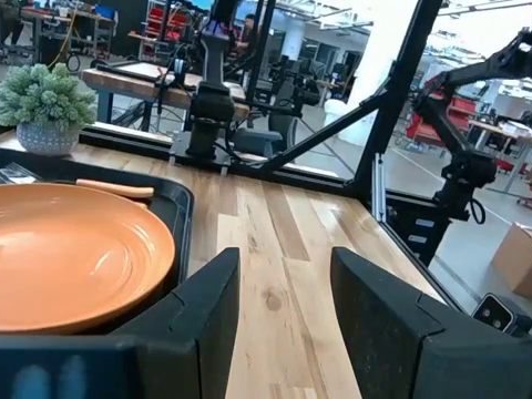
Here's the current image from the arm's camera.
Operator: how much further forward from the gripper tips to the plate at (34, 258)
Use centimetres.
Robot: 22.4 cm
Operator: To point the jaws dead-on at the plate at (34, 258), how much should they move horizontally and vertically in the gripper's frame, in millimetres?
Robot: Left by 238 mm and down by 123 mm
